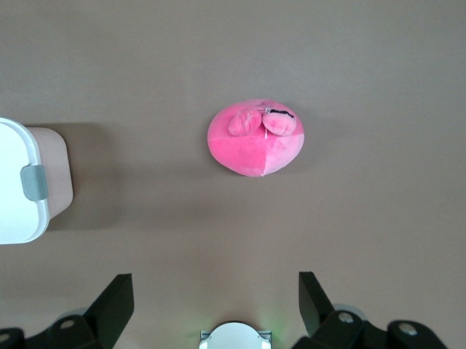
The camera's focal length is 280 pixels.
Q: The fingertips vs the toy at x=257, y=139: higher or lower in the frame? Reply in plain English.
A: The fingertips are lower in the frame.
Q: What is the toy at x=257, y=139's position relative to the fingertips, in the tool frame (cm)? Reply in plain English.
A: Shift 5.2 cm right, 8.4 cm up and 32.5 cm forward.
